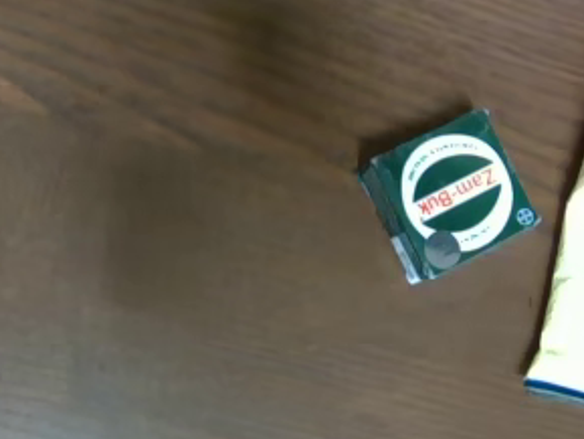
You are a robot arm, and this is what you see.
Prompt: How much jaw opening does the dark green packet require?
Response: 6.4 centimetres

